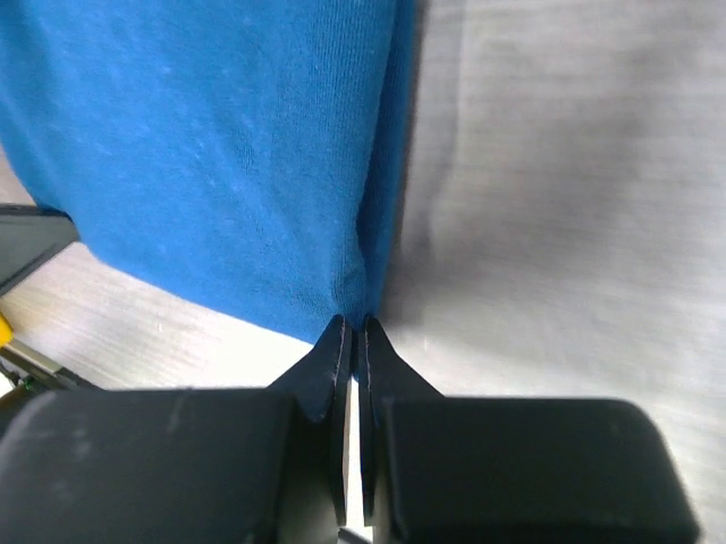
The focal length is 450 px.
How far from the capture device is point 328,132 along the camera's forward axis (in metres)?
0.12

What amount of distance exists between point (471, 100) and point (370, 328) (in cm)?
6.5

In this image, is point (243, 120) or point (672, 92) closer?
point (672, 92)

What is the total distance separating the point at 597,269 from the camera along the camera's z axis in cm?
11.1

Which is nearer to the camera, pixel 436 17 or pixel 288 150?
pixel 436 17

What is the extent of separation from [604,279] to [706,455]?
0.195 feet

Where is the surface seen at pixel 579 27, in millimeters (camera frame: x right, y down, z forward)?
(43, -49, 88)

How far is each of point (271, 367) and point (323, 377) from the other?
0.14 metres

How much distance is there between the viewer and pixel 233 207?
0.16 meters

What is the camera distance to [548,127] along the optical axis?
100mm

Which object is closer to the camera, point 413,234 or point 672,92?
point 672,92

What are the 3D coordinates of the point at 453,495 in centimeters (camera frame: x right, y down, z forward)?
(0.6, 1.5, 3.0)

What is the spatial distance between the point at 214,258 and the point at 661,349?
15.4cm

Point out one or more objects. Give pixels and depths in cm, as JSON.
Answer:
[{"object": "blue t-shirt", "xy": [214, 147], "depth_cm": 14.9}]

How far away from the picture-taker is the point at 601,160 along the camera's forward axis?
98 millimetres

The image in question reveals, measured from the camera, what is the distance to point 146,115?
0.529ft

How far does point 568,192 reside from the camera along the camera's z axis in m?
0.10

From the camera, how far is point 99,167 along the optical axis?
193 millimetres
